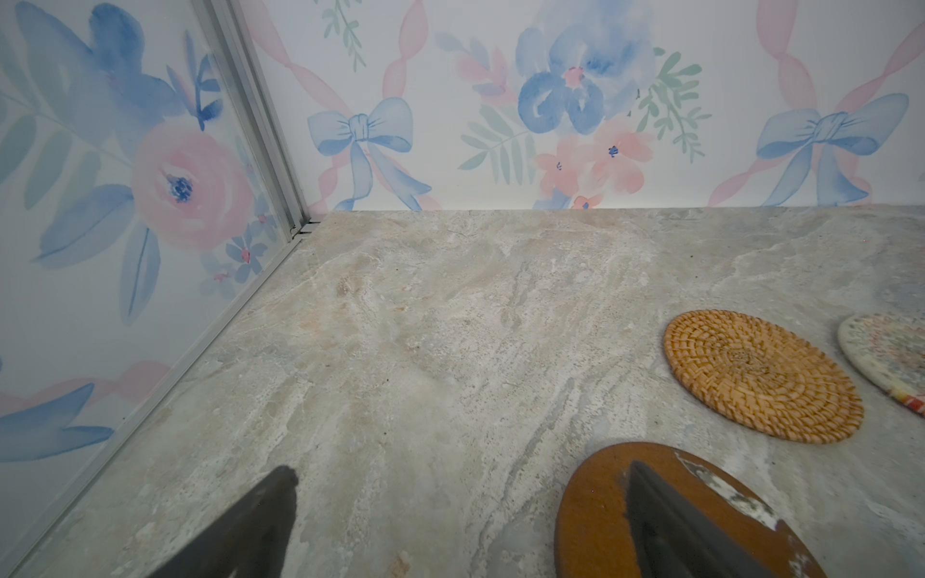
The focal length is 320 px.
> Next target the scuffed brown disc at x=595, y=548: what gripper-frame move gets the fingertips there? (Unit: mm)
right: 65 mm / down: 74 mm / forward: 21 mm
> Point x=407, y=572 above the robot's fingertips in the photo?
no
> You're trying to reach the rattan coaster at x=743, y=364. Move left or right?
right
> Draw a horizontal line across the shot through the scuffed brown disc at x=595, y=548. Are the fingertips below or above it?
above
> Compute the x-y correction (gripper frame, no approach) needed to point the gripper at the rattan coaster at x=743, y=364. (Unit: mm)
right: 203 mm / down: 52 mm
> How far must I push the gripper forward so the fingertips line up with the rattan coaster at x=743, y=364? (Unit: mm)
approximately 118 mm
